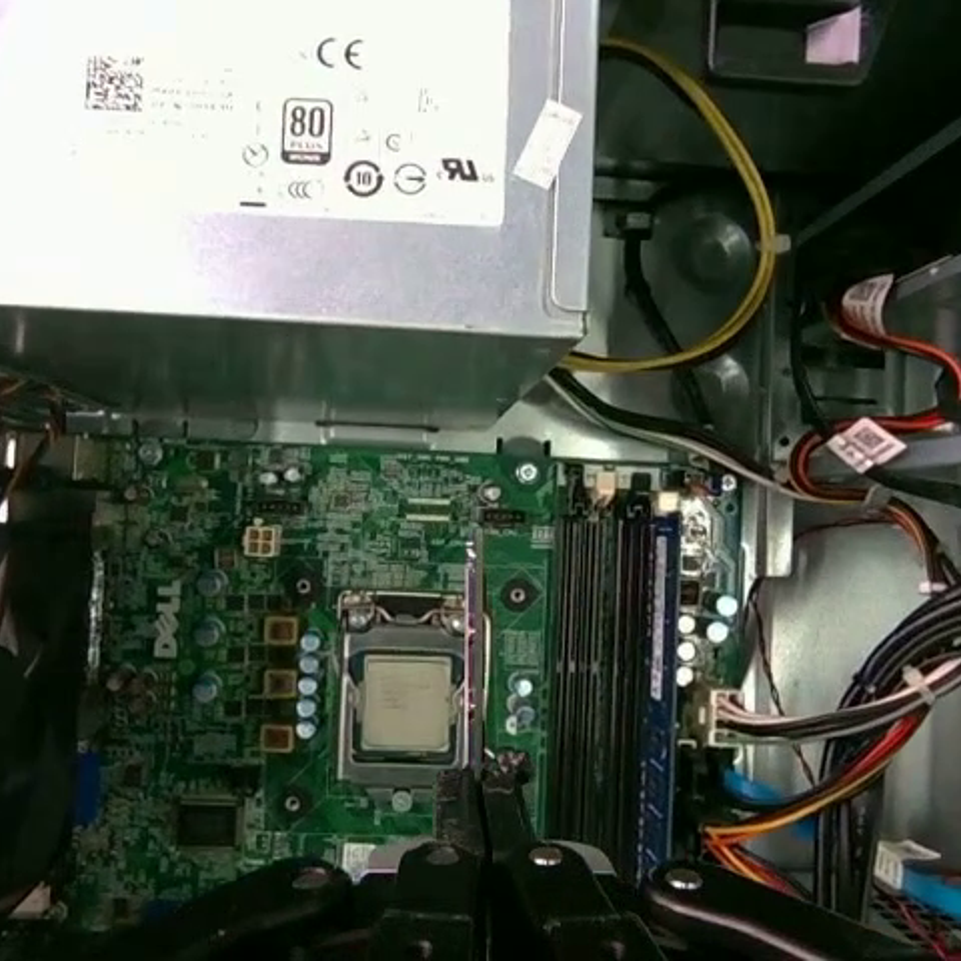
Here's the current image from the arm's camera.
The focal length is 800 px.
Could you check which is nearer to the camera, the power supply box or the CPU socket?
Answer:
power supply box
